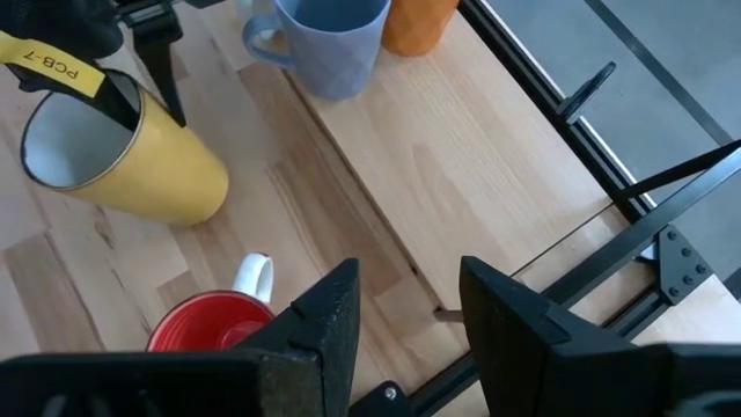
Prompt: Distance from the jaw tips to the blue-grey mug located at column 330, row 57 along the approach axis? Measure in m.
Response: 0.22

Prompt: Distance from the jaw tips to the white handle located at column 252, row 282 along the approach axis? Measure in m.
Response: 0.13

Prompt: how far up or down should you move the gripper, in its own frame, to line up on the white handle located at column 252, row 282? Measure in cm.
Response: down by 8

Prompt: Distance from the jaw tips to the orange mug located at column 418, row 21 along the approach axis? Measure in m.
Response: 0.28

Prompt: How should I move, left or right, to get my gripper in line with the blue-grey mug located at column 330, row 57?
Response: left

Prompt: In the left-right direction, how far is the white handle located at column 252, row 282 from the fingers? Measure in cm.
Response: left by 10

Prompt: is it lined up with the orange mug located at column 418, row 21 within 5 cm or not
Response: No.

